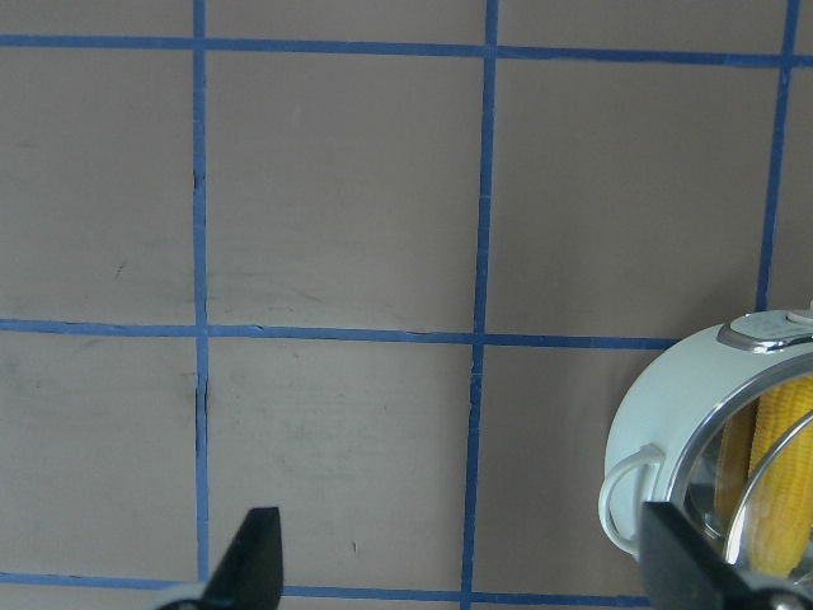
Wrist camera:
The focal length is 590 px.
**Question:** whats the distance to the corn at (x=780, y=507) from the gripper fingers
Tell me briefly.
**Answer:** About 38.7 centimeters from the corn at (x=780, y=507).

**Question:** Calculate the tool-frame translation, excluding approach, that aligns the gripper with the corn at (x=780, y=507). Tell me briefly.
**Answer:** The gripper should go 26.1 centimeters right and 11.9 centimeters down.

